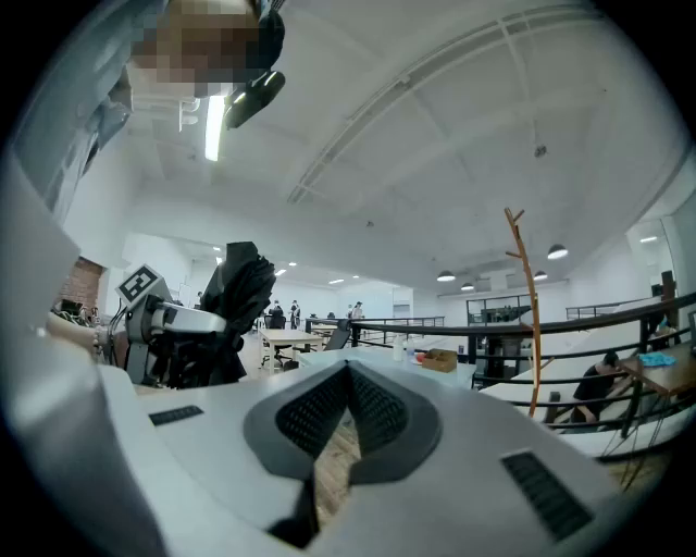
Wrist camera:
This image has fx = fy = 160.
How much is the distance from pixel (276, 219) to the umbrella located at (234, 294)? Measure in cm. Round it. 361
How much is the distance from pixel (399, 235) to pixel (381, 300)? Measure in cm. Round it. 238
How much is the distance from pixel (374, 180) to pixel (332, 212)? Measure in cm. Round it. 131
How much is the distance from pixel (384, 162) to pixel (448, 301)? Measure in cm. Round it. 588
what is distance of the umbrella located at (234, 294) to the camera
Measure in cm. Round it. 18
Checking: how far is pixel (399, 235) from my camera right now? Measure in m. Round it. 4.62
